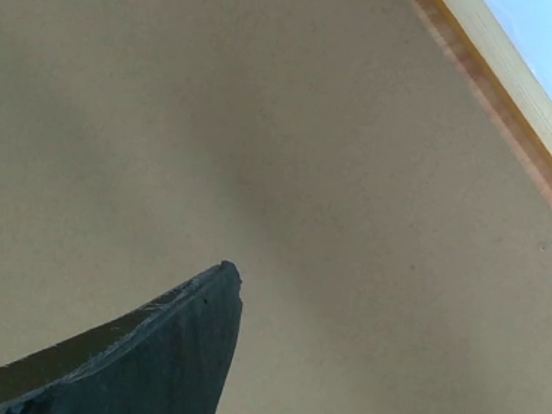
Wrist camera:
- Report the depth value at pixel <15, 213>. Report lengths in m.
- 0.312 m
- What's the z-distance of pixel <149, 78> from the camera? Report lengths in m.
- 0.296 m
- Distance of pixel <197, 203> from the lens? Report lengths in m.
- 0.306 m
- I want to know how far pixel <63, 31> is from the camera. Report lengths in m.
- 0.294 m
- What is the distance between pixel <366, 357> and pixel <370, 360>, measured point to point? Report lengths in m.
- 0.003 m
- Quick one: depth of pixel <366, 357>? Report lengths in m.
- 0.319 m
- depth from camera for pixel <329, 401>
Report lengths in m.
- 0.325 m
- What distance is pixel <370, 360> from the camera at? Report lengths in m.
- 0.319 m
